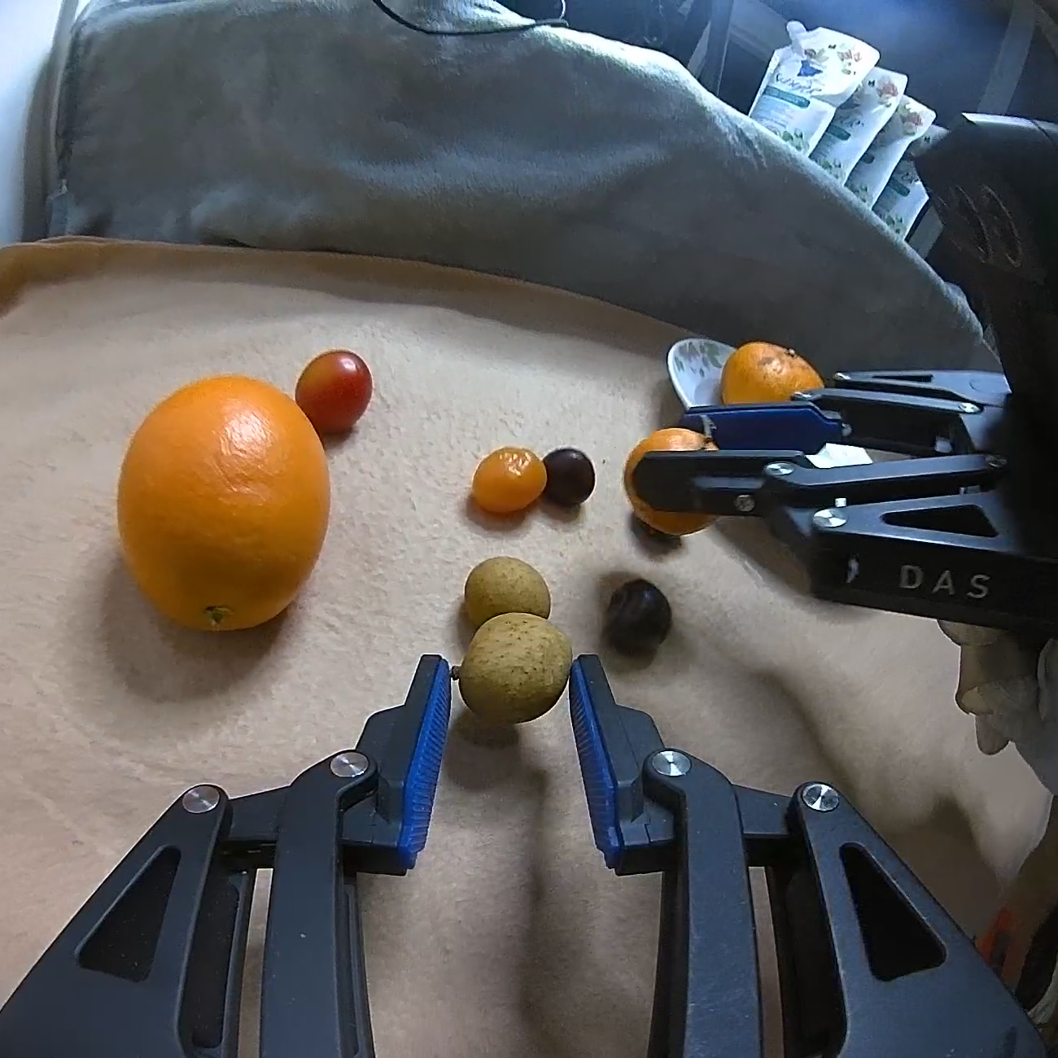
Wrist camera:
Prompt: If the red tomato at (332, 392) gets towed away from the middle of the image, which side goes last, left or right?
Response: right

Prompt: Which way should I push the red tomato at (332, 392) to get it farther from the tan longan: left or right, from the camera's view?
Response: left

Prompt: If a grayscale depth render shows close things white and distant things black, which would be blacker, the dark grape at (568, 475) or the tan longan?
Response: the dark grape

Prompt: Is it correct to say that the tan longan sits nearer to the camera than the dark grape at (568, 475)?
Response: yes

